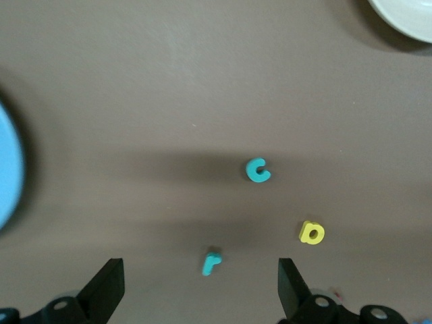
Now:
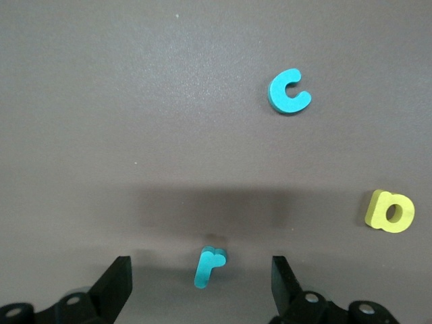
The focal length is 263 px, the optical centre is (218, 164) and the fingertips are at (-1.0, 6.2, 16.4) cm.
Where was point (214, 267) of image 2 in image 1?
[214, 264]
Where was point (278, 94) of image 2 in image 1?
[252, 172]
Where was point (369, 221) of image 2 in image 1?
[300, 238]
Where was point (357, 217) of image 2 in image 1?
[294, 235]
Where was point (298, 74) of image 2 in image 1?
[264, 162]
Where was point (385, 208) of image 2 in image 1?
[308, 231]
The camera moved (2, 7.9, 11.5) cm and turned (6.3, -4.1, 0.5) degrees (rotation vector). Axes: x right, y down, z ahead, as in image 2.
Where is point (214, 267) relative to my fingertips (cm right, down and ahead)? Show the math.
In image 1: (214, 264)
Lens distortion: small
With the camera's turn undone = (214, 264) rotated by (-6.3, 4.1, -0.5) degrees = (234, 299)
Parallax in y = 299 - 267 = 32 px
Pixels from centre = 299 - 164 = 135 px
Depth = (focal length * move down - pixels from centre * move ahead) / parallax = (263 * 7.9 - 135 * 11.5) / 32 = (2077.7 - 1552.5) / 32 = 525.2 / 32 = 16.4 cm
Right of the camera = (x - centre x) * depth / focal length = (214 - 218) * 16.4 / 263 = -0.2 cm
Down from the camera = (y - centre y) * depth / focal length = (267 - 164) * 16.4 / 263 = 6.4 cm
Offset = (right, down, depth) - fingertips = (-0.2, 6.4, 16.4) - (-1.0, 6.2, 16.4) = (0.8, 0.2, 0.0) cm
Between the fingers? yes
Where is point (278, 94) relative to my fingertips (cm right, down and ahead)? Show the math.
In image 1: (252, 172)
Lens distortion: small
With the camera's turn undone = (252, 172) rotated by (-6.3, 4.1, -0.5) degrees = (272, 201)
Parallax in y = 201 - 94 = 107 px
Pixels from centre = 201 - 164 = 37 px
Depth = (focal length * move down - pixels from centre * move ahead) / parallax = (263 * 7.9 - 37 * 11.5) / 107 = (2077.7 - 425.5) / 107 = 1652.2 / 107 = 15.4 cm
Right of the camera = (x - centre x) * depth / focal length = (278 - 218) * 15.4 / 263 = 3.5 cm
Down from the camera = (y - centre y) * depth / focal length = (94 - 164) * 15.4 / 263 = -4.1 cm
Offset = (right, down, depth) - fingertips = (3.5, -4.1, 15.4) - (-1.0, 6.2, 16.4) = (4.5, -10.3, -1.0) cm
Between the fingers? no
